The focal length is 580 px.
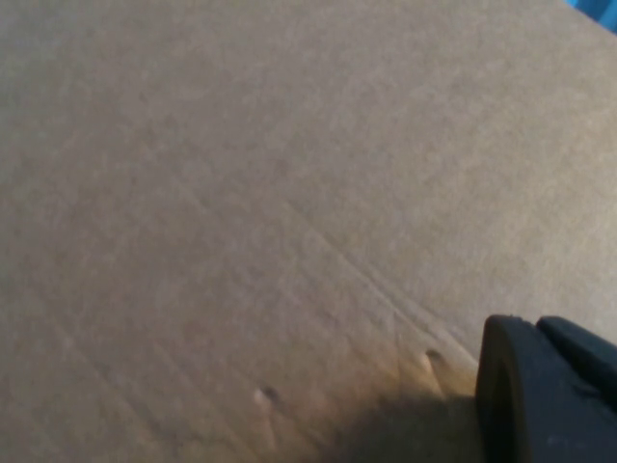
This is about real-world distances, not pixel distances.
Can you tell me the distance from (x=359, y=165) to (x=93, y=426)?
0.324ft

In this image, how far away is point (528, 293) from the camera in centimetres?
15.8

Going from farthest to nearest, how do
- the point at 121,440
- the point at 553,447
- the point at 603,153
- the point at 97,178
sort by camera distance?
the point at 603,153, the point at 97,178, the point at 121,440, the point at 553,447

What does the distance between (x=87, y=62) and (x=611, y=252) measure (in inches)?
6.42

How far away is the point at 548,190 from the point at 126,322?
12.8cm

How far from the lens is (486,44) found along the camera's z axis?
8.42 inches

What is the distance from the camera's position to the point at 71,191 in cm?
14.9

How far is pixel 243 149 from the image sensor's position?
16.7 centimetres

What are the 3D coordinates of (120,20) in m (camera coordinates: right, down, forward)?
(-0.058, -0.069, 0.187)

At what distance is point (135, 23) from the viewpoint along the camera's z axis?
18.7 cm

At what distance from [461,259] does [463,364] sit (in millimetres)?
30

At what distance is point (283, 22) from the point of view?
0.660 ft

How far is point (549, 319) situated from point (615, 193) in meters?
0.090

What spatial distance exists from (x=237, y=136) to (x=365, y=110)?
0.141 ft

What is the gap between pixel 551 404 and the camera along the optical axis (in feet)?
0.277

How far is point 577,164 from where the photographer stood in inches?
7.39

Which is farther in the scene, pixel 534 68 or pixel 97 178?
pixel 534 68

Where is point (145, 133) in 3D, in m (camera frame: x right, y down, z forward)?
(-0.044, -0.029, 0.163)

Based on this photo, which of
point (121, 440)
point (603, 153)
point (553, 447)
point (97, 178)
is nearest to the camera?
point (553, 447)

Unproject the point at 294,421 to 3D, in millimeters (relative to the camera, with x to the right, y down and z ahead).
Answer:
(-2, 40, 128)

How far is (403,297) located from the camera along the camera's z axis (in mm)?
150

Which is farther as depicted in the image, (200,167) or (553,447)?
(200,167)
